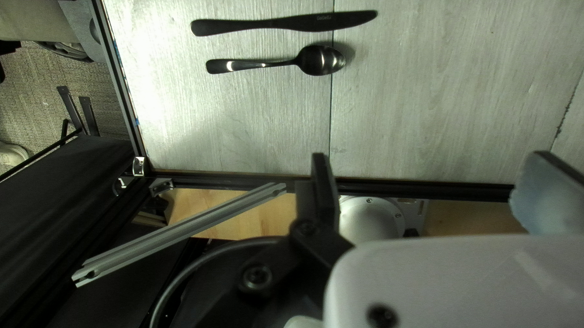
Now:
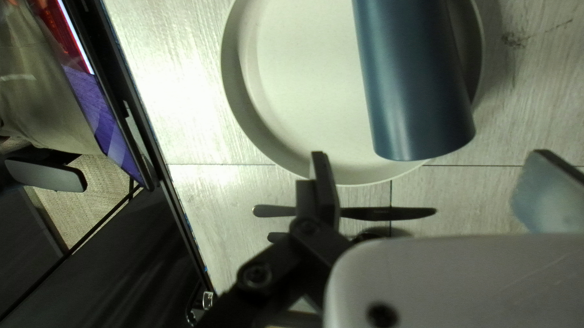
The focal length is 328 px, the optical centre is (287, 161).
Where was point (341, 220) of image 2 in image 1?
[284, 34]
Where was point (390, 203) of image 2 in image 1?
[332, 7]
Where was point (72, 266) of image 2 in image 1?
out of view
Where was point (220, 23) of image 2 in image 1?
out of view
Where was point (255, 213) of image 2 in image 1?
[192, 30]
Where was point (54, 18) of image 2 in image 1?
out of view
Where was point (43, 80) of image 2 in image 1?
out of view
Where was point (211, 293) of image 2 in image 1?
[142, 159]
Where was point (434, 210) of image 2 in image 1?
[375, 13]
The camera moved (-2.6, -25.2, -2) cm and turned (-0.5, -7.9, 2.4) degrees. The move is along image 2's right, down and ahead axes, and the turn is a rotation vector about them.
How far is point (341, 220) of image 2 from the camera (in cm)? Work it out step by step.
In image 1: (284, 34)
Lens distortion: small
Without the rotation = (284, 34) rotated by (0.5, 7.9, -2.4) degrees = (324, 29)
Shift in y = 29 - 220 = -191 px
Pixels from centre = 29 - 161 = -132 px
Depth = (focal length * move down - pixels from centre * move ahead) / shift = (328 * (-25.2) - (-132) * (-2)) / (-191) = (-8265.6 - 264) / (-191) = -8529.6 / (-191) = 44.7 cm
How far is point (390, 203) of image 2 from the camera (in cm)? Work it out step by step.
In image 1: (332, 7)
Lens distortion: small
Without the rotation = (332, 7) rotated by (0.5, 7.9, -2.4) degrees = (373, -4)
Shift in y = -4 - 203 = -207 px
Pixels from centre = -4 - 161 = -165 px
Depth = (focal length * move down - pixels from centre * move ahead) / shift = (328 * (-25.2) - (-165) * (-2)) / (-207) = (-8265.6 - 330) / (-207) = -8595.6 / (-207) = 41.5 cm
